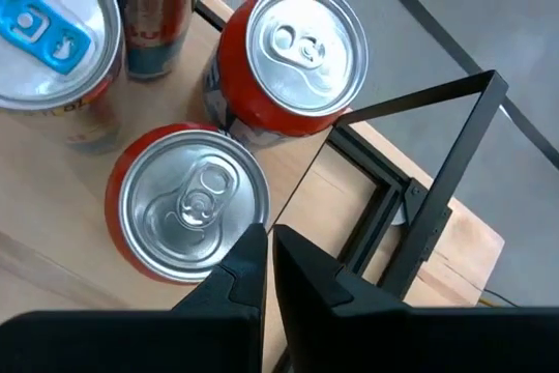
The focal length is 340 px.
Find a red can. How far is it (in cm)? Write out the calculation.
Pixel: (187, 192)
Edge pixels: (122, 253), (240, 144)
Size in the image = sqrt((240 - 122)**2 + (253 - 144)**2) = 161 px
Actual size ~ 5.7 cm
Depth = focal length * actual size / size in the image = 340 * 5.7 / 161 = 12.0 cm
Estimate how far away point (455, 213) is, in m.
0.366
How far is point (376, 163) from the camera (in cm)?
32.0
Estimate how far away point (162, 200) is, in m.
0.118
